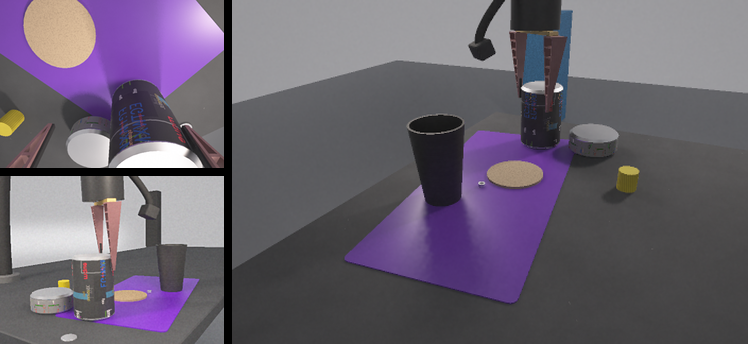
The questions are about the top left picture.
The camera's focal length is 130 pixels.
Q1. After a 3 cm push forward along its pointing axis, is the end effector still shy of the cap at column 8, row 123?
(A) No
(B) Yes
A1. (B)

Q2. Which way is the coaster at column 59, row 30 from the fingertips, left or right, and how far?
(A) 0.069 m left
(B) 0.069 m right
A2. (A)

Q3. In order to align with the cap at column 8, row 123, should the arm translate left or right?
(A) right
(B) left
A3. (B)

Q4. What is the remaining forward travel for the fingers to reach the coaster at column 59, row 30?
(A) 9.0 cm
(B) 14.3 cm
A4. (A)

